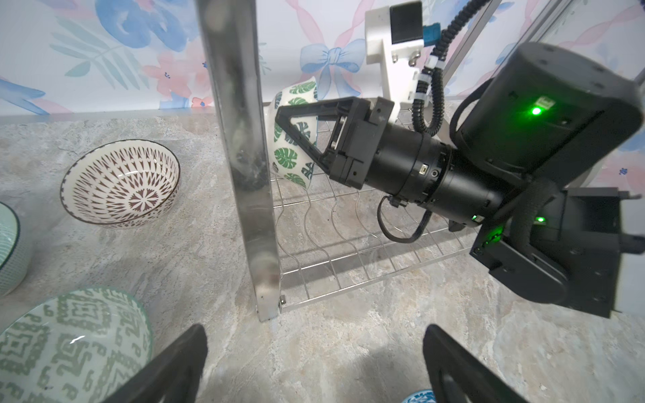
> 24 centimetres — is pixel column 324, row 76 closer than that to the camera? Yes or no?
no
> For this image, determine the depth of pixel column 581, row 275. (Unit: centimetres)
15.0 centimetres
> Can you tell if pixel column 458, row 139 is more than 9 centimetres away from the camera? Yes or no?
yes
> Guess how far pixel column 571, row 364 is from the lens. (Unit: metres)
0.303 metres
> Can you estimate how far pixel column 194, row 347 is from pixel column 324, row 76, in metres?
0.510 metres
